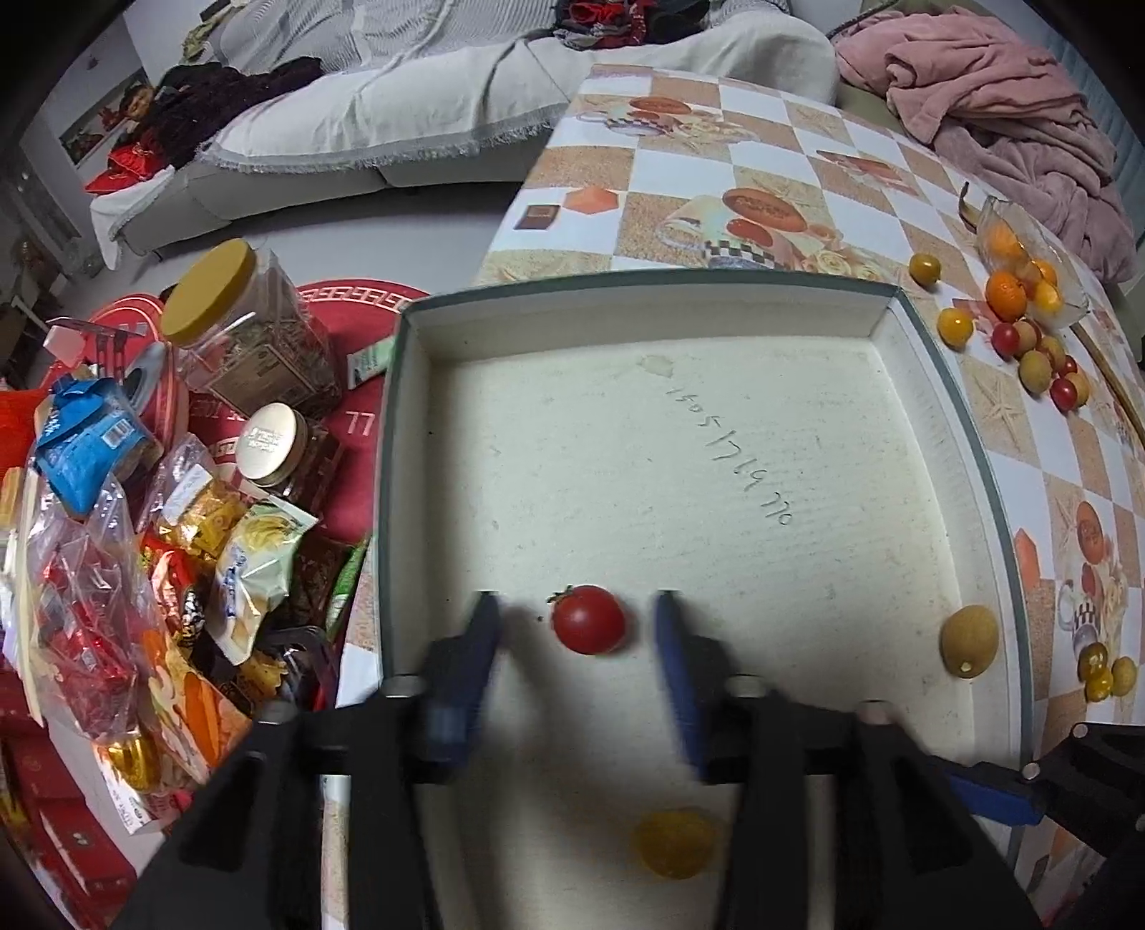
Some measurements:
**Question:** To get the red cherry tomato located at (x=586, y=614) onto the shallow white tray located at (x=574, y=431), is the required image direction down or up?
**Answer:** Up

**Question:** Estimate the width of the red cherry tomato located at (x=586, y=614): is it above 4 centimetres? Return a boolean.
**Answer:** False

